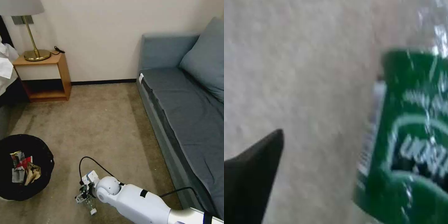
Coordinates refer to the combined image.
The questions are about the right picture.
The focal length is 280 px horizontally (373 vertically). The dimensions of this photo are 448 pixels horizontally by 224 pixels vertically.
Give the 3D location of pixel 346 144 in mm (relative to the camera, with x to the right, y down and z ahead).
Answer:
(7, 15, 176)

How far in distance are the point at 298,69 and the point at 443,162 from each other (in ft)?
0.386

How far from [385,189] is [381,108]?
26 mm

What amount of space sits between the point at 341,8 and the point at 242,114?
8.9 centimetres

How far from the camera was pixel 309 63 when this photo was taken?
19.2 cm

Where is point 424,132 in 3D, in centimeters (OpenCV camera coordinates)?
(3.5, 0.6, 10.6)

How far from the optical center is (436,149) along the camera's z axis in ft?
0.344

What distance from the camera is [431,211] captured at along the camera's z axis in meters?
0.104

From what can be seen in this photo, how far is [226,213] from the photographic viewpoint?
87mm

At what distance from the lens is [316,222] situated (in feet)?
0.580

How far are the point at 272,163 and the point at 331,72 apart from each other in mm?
79

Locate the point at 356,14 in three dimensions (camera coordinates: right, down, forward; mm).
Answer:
(14, -49, 185)

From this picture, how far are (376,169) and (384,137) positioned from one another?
0.010 meters

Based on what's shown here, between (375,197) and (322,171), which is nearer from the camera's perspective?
(375,197)

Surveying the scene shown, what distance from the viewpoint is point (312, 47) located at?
0.631 feet

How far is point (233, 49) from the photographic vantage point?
213 mm

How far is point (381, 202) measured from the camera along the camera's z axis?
0.366 ft

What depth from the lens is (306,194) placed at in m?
0.181

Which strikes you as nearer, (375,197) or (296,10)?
(375,197)

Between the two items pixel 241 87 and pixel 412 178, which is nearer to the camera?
pixel 412 178

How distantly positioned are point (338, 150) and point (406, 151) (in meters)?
0.075
